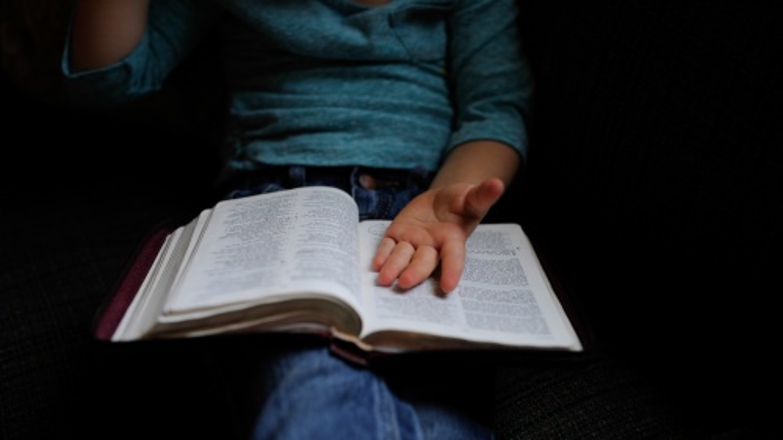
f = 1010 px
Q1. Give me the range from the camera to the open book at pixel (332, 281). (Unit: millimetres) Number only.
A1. 607

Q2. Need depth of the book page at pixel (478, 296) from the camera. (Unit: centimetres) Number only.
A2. 65.9

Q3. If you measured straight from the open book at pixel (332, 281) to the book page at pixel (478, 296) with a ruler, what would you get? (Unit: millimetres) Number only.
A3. 107

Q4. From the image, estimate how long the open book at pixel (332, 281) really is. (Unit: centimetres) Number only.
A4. 27.1

